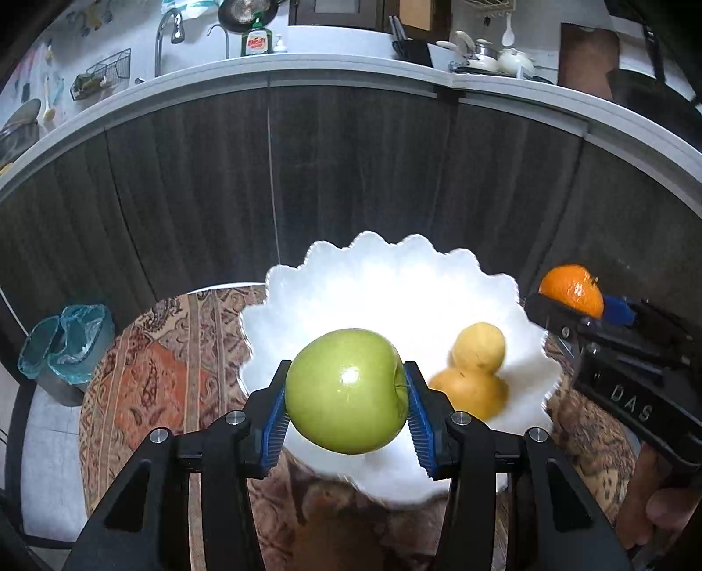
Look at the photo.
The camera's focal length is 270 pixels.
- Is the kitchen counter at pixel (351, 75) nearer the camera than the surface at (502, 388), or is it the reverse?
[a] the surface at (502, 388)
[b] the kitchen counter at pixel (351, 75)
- [a] the surface at (502, 388)
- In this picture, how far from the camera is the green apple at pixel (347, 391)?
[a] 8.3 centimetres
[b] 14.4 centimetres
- [a] 8.3 centimetres
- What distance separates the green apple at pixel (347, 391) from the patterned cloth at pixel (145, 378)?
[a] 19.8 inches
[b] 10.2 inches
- [b] 10.2 inches
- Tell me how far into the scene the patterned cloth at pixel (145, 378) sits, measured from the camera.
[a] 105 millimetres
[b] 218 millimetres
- [b] 218 millimetres
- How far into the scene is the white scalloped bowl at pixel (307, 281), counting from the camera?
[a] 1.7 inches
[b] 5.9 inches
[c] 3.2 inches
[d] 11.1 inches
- [d] 11.1 inches
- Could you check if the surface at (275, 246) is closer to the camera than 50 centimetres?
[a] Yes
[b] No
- [b] No
